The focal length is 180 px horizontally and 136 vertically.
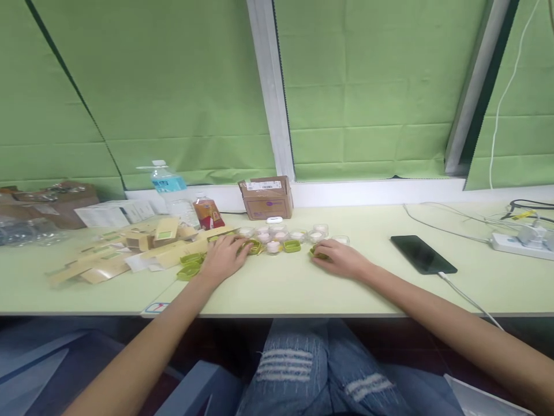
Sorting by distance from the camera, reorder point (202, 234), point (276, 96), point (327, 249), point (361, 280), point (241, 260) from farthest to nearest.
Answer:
point (276, 96), point (202, 234), point (241, 260), point (327, 249), point (361, 280)

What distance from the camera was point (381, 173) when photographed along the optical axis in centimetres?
81.7

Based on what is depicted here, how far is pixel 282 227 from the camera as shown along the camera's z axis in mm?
603

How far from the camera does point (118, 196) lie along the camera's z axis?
1074 millimetres

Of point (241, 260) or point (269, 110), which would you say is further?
point (269, 110)

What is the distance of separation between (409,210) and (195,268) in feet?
2.552

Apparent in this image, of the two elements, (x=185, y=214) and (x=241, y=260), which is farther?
(x=185, y=214)

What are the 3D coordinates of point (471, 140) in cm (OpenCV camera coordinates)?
(79.8, -37.3, 61.2)

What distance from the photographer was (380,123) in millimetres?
691

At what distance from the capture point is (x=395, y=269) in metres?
0.369

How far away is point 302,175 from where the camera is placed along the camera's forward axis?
898mm

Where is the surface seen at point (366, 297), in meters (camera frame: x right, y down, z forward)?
(0.156, 0.209, 0.303)

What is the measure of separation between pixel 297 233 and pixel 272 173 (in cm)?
53.6

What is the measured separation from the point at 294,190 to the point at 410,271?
65.1 cm

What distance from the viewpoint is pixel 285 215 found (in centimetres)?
75.2

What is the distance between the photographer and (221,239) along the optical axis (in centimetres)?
49.0

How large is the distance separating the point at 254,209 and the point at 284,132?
43.9 cm

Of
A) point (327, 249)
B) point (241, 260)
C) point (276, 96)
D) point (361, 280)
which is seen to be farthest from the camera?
point (276, 96)

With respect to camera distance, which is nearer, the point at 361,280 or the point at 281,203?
the point at 361,280

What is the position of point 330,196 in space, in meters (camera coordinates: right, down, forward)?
(0.264, -0.076, 0.877)

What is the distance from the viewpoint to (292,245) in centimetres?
51.8

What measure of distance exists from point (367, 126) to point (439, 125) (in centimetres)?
31.8

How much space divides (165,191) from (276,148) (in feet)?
1.529
